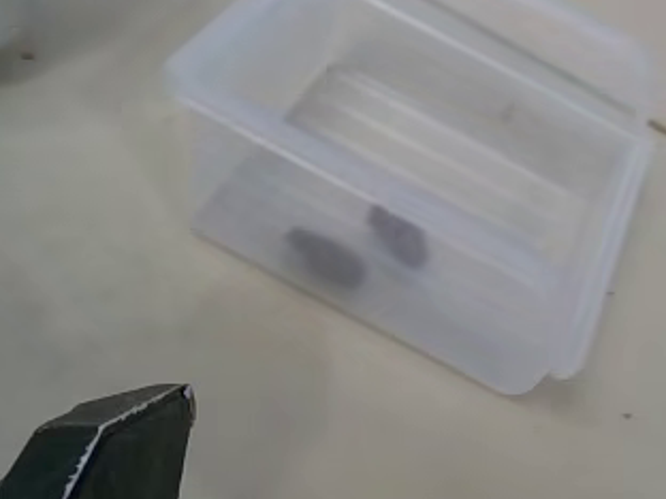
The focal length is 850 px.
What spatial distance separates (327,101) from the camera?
0.256m

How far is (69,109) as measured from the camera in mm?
227

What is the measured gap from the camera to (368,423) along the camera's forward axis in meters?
0.188

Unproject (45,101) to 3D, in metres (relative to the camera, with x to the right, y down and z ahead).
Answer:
(-0.074, -0.038, 0.227)

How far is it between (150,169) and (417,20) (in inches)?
3.83

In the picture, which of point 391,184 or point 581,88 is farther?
point 581,88

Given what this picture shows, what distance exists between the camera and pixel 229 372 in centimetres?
18.7

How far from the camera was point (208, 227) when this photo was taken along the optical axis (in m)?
0.211

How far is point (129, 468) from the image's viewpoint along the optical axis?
0.264 feet

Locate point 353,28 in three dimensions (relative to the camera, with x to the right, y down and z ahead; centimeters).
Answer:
(0.7, -6.8, 26.8)

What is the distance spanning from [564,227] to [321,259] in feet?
0.255

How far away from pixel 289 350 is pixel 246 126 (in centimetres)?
5.1

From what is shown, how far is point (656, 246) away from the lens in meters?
0.252

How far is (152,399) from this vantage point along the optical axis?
0.304 ft

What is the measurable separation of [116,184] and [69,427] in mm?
144

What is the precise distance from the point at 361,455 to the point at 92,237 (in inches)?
3.18

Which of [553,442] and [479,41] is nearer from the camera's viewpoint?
[553,442]

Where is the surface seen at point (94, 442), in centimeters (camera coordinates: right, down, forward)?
(-2.1, 1.7, 7.5)

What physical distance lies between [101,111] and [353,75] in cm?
7.9

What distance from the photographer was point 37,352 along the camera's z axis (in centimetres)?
17.7
